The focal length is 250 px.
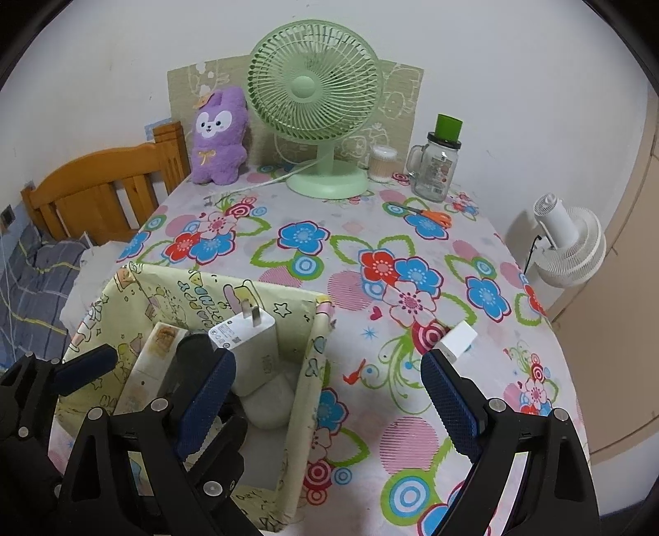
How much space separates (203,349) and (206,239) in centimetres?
22.7

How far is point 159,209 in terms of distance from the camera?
1.386 feet

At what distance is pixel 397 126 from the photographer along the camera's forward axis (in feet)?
1.65

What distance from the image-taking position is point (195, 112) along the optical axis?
0.45 metres

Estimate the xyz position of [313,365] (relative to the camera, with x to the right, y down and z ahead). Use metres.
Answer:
(-0.008, 0.047, 0.139)

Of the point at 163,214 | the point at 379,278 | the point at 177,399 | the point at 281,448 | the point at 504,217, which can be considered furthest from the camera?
the point at 504,217

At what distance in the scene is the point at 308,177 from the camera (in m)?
0.48

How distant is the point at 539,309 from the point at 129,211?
1082mm

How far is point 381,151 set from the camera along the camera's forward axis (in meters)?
0.49

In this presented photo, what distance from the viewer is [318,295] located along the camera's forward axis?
0.17 metres

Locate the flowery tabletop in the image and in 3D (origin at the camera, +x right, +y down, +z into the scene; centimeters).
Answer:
(330,231), at (0.4, -7.9, 39.0)

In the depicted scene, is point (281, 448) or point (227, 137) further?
point (227, 137)

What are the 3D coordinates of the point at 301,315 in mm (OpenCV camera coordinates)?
(-19, 25, 189)

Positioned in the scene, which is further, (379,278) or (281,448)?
(379,278)

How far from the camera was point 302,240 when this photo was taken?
37.2 cm

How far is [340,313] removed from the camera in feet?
0.94

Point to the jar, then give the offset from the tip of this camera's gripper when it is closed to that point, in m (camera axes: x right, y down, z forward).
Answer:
(437, 165), offset (0.220, -0.272, 0.309)

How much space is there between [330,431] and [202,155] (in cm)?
54.2

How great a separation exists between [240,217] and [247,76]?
24.7cm
